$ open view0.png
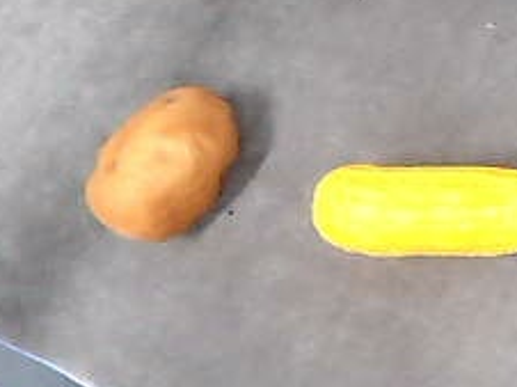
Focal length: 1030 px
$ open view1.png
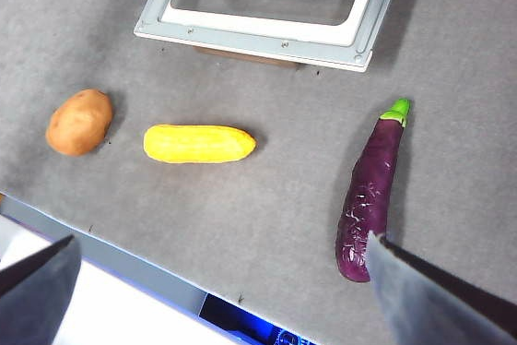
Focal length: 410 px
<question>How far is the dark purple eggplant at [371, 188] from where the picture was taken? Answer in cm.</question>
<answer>35.6 centimetres</answer>
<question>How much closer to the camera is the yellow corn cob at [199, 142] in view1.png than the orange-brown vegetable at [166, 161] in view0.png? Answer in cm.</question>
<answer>9.9 centimetres</answer>
